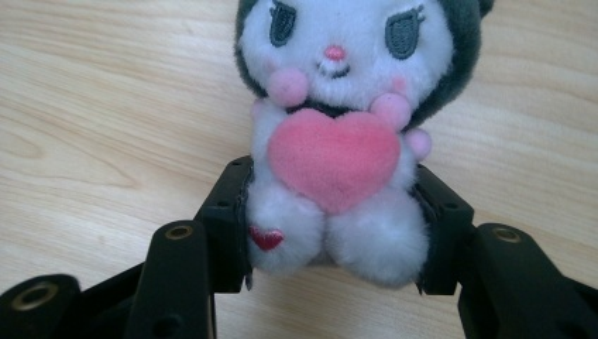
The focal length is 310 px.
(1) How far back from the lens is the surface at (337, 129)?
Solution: 2.6 inches
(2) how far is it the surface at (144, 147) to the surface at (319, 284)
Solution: 4.1 inches
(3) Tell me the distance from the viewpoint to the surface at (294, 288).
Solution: 5.5 inches
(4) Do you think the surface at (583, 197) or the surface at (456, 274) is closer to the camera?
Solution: The surface at (456, 274)
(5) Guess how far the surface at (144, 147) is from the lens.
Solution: 5.7 inches
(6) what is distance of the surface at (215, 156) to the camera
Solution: 5.7 inches
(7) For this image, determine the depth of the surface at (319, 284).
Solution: 5.5 inches
